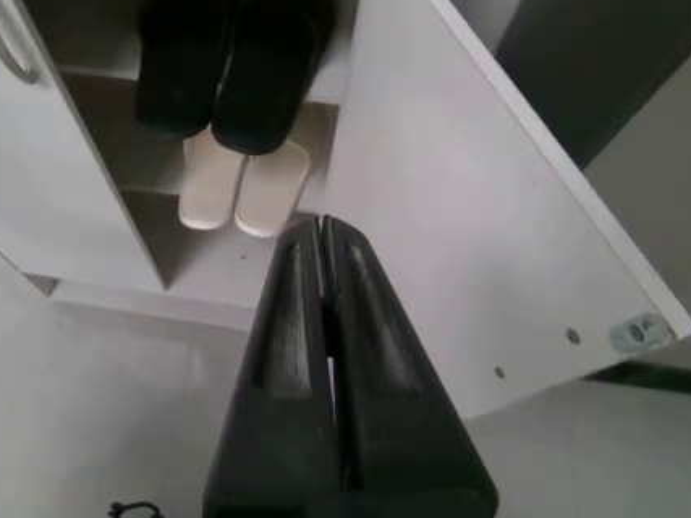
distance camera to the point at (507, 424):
115 centimeters
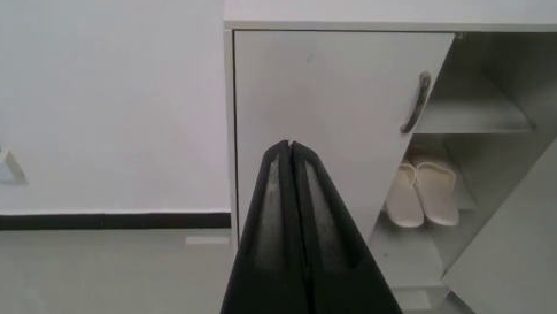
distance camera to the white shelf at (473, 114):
75 centimeters
